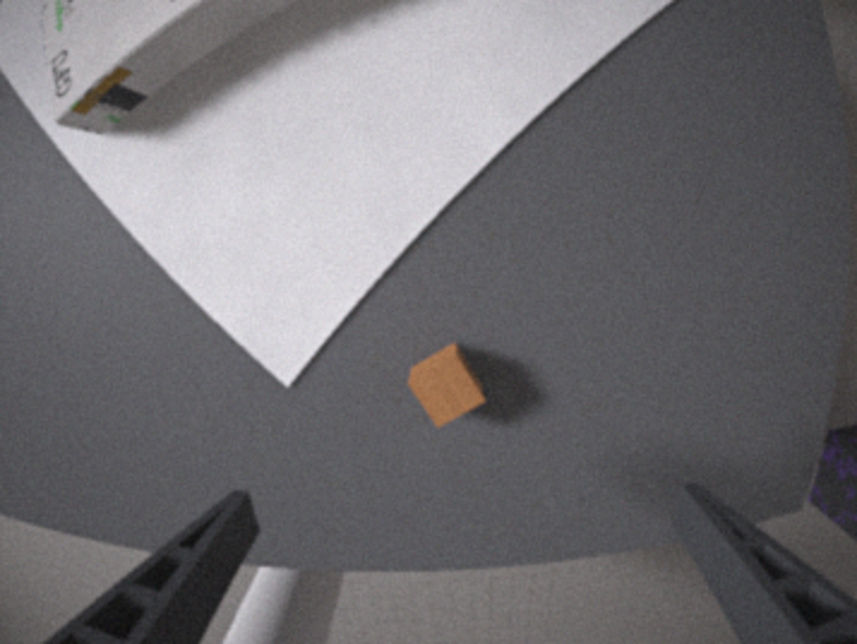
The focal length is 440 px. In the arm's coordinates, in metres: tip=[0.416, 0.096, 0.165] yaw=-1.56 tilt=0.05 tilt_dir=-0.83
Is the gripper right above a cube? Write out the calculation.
Cube: pixel (445, 385)
Going straight down, the gripper lands at: (456, 406)
Gap right in the image ≈ -0.004 m
Gap up in the image ≈ 0.008 m
Image right, in the arm's axes = (cos(yaw), sin(yaw)) = (cos(-1.56), sin(-1.56)) = (0.011, -1.000)
Image up, in the arm's axes = (-sin(yaw), cos(yaw)) = (1.000, 0.011)
Move = gap right × image right + gap up × image up = -0.004 × (0.011, -1.000) + 0.008 × (1.000, 0.011) = (0.008, 0.004) m
Target = tip + move = (0.416, 0.096) + (0.008, 0.004) = (0.424, 0.100) m
Distance to move = √(0.008² + 0.004²) = 0.009 m
Lined up (within 0.02 m)? 0.009 < 0.02, so yes
